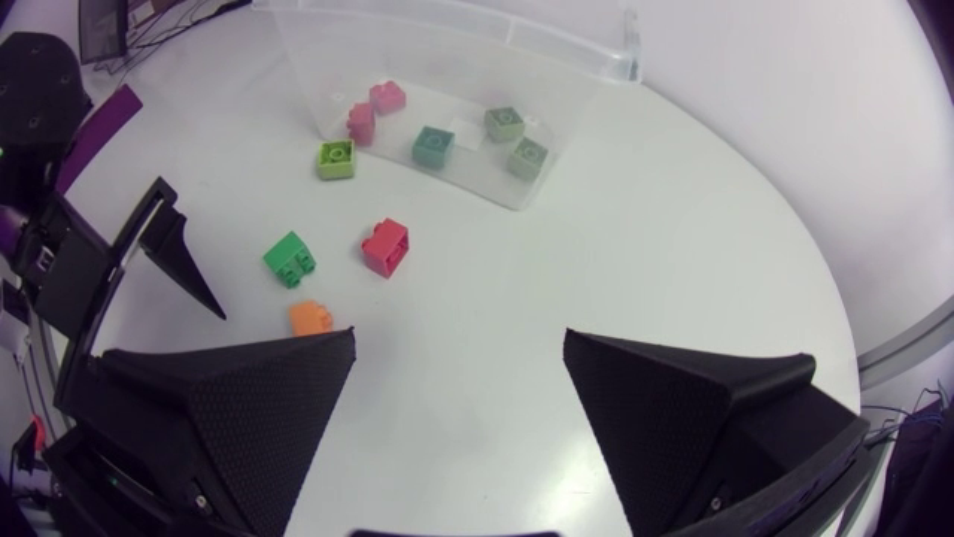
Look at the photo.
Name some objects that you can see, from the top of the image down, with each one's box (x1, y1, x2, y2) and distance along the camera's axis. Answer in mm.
clear plastic bin: [255, 0, 641, 209], 186 mm
pink toy brick: [370, 81, 405, 115], 242 mm
pink toy brick: [346, 103, 376, 146], 279 mm
red toy brick: [347, 103, 376, 128], 268 mm
teal toy brick: [484, 107, 525, 143], 220 mm
teal toy brick: [413, 127, 455, 170], 273 mm
teal toy brick: [507, 137, 549, 180], 237 mm
teal toy brick: [318, 140, 356, 180], 287 mm
pink toy brick: [361, 218, 408, 277], 236 mm
teal toy brick: [264, 231, 316, 288], 222 mm
orange toy brick: [288, 301, 334, 337], 203 mm

